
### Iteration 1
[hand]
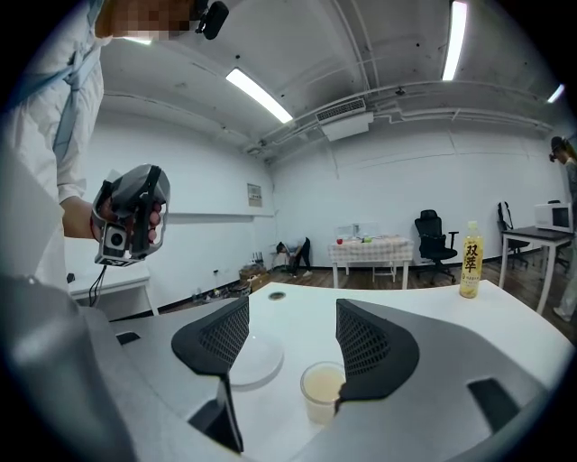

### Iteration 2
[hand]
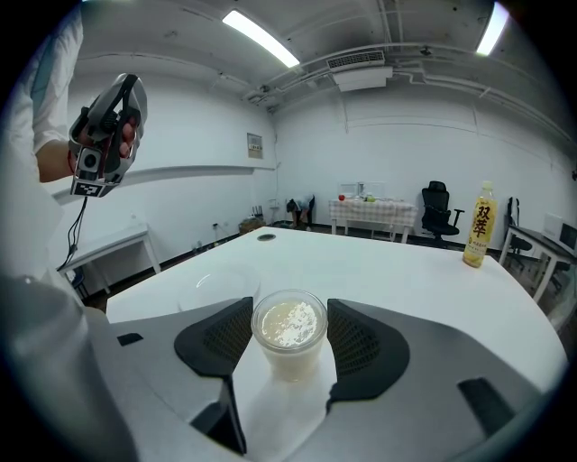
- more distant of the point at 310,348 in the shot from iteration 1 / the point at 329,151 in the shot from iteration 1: the point at 329,151 in the shot from iteration 1
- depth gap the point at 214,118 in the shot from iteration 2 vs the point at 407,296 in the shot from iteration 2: 1.6 meters
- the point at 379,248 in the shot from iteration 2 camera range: 0.3 meters
